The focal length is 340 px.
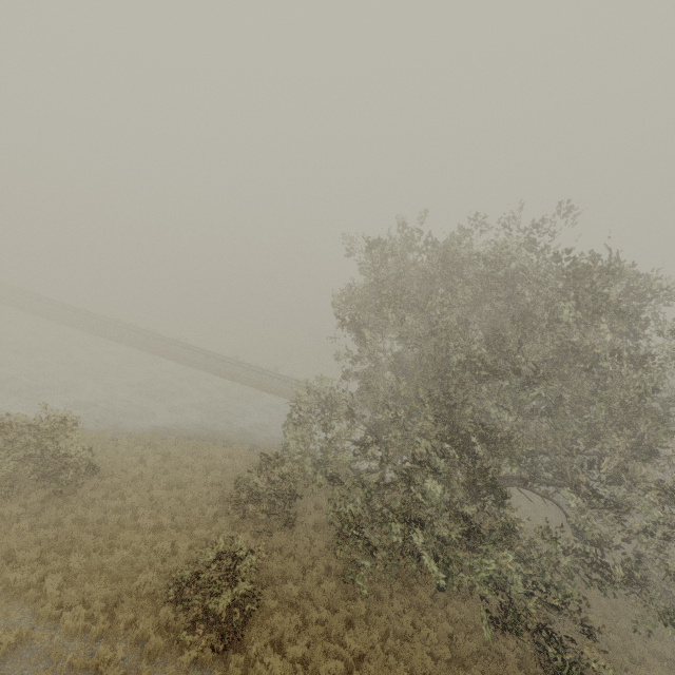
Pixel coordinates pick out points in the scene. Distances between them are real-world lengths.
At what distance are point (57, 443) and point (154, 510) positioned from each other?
4416 millimetres

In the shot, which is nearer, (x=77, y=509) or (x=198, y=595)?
(x=198, y=595)

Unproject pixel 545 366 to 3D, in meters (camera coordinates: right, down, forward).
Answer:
(6.39, 0.89, 10.35)

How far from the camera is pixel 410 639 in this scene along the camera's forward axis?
11938 mm

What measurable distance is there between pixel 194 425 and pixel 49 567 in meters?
12.2

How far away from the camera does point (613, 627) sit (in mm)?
16094

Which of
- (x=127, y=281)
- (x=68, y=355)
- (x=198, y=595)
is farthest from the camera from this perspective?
(x=127, y=281)

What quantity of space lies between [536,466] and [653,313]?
23.0ft

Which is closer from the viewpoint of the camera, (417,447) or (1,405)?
(417,447)

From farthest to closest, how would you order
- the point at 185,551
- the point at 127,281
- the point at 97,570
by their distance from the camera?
the point at 127,281, the point at 185,551, the point at 97,570

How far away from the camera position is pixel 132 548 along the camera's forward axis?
12039 mm

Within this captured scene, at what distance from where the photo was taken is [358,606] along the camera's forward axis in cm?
1225

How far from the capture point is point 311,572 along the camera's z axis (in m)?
13.3

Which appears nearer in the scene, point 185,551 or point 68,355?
point 185,551

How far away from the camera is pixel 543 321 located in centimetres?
1076

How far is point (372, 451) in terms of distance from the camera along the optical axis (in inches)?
493

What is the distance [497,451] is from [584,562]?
6513 millimetres
